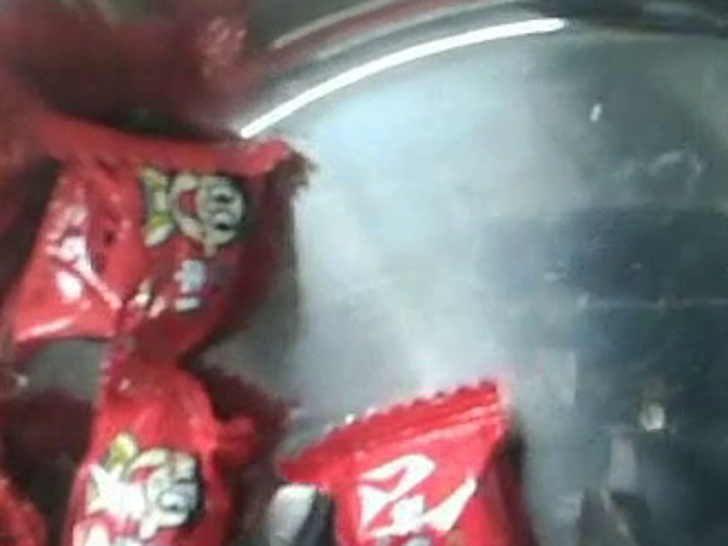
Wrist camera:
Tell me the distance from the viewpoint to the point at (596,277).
around 138mm
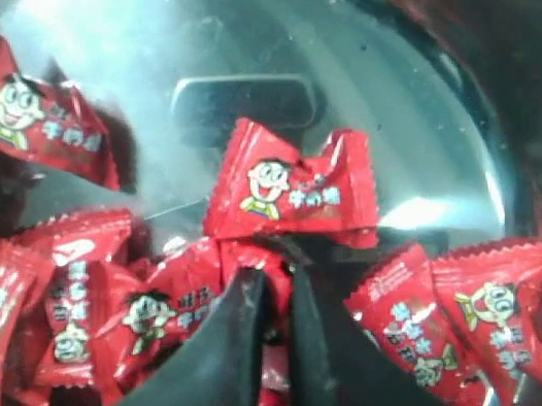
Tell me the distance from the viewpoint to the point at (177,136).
around 133mm
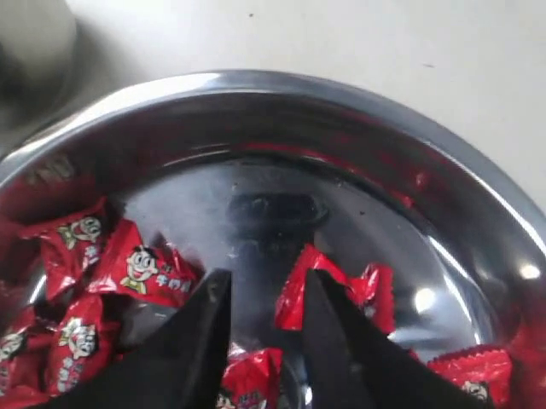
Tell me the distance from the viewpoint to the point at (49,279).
around 151mm
